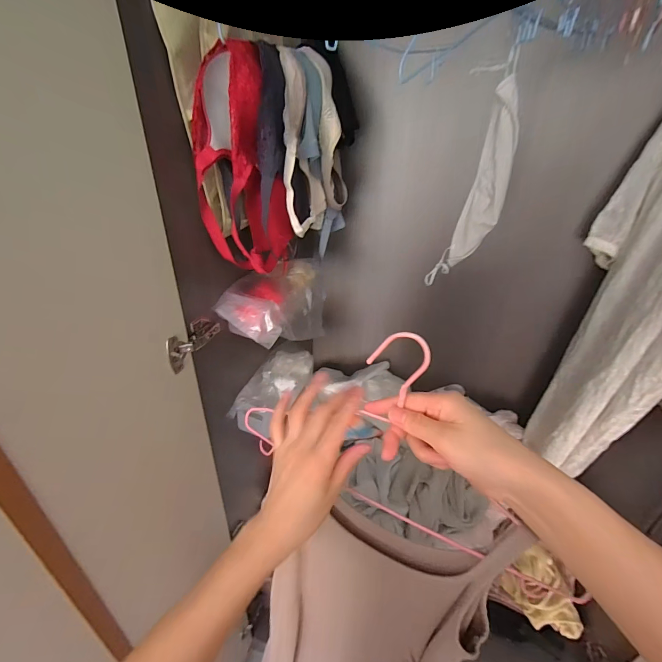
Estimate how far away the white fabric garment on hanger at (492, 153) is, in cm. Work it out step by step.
Opposite edges: (519, 47), (431, 284)
Real span ≈ 35.5 cm
Apparent span = √((519 - 431)² + (284 - 47)²) = 253 px
Focal length ≈ 340 px
Depth = focal length × real span / apparent span = 340 × 35.5 / 253 = 47.7 cm
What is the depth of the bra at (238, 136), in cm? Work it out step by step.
Opposite edges: (218, 41), (263, 273)
Real span ≈ 36.8 cm
Apparent span = √((263 - 218)² + (273 - 41)²) = 236 px
Depth = focal length × real span / apparent span = 340 × 36.8 / 236 = 53.0 cm
